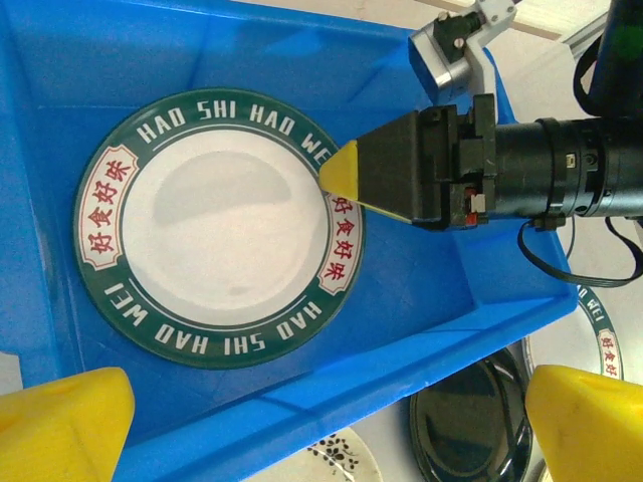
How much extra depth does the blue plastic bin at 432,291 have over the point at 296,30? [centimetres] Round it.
12
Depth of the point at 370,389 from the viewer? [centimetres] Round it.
21
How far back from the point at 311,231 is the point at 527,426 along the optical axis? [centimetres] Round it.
9
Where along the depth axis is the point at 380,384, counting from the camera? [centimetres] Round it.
21
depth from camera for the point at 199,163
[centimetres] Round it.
27
